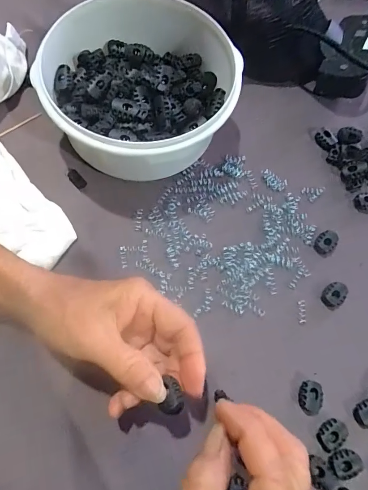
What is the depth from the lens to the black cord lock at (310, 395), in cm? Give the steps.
Edges: (310, 380), (310, 416)
Real size across the view ≈ 2.8 cm
Size in pixels = 416 − 380 = 36 px
Focal length ≈ 350 px
Distance from the camera = focal length × real size / size in pixels = 350 × 2.8 / 36 = 27.2 cm
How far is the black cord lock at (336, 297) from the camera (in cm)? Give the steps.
Edges: (345, 284), (324, 305)
Real size across the view ≈ 2.5 cm
Size in pixels = √((345 − 324)² + (305 − 284)²) = 30 px
Distance from the camera = focal length × real size / size in pixels = 350 × 2.5 / 30 = 29.2 cm
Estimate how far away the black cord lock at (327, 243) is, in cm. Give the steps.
Edges: (332, 231), (320, 255)
Real size across the view ≈ 2.5 cm
Size in pixels = √((332 − 320)² + (255 − 231)²) = 27 px
Distance from the camera = focal length × real size / size in pixels = 350 × 2.5 / 27 = 32.4 cm
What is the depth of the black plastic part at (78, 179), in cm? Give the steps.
Edges: (68, 169), (84, 188)
Real size across the view ≈ 2.3 cm
Size in pixels = √((84 − 68)² + (188 − 169)²) = 25 px
Distance from the camera = focal length × real size / size in pixels = 350 × 2.3 / 25 = 32.2 cm
